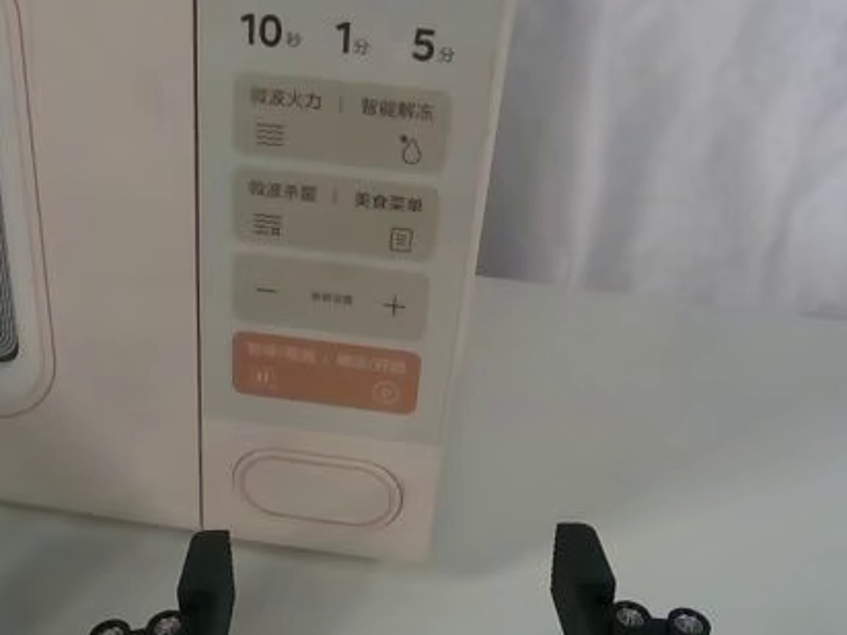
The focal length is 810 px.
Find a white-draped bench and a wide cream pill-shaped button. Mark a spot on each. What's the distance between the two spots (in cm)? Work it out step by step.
White-draped bench: pixel (767, 442), depth ~ 39.2 cm
Wide cream pill-shaped button: pixel (317, 490), depth ~ 27.3 cm
Offset in the image plane ~ 21.4 cm
Depth offset = 39.2 - 27.3 = 11.9 cm
Distance = sqrt(offset in the image plane**2 + depth offset**2) = sqrt(21.4**2 + 11.9**2) = 24.5 cm
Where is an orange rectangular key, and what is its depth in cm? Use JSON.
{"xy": [329, 372], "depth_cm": 25.1}
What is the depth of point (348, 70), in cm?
21.1
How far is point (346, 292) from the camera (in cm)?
23.9
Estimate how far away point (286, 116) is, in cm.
21.8
